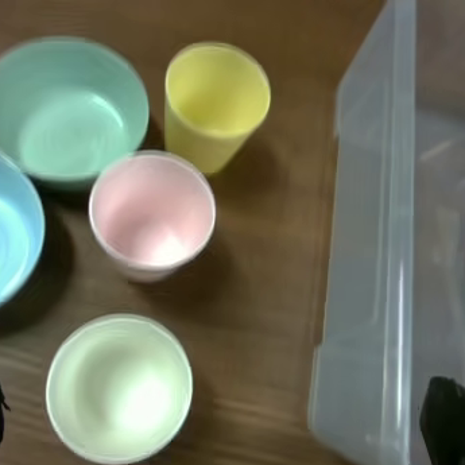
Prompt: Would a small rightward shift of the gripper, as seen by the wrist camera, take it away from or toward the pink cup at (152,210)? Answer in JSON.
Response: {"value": "away from"}

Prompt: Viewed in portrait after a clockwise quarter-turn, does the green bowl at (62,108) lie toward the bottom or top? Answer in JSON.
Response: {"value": "top"}

